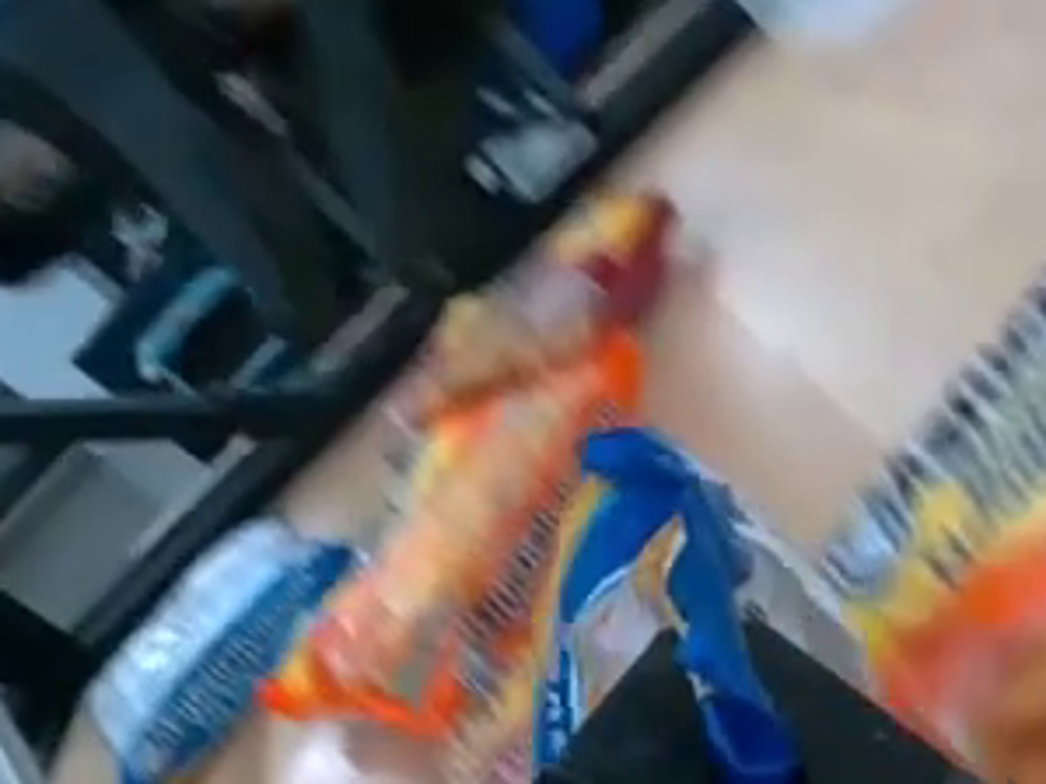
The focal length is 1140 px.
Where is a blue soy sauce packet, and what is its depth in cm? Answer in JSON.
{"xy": [194, 663], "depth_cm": 45.0}
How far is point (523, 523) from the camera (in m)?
0.339
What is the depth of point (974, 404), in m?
0.218
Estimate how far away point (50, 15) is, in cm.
19.2
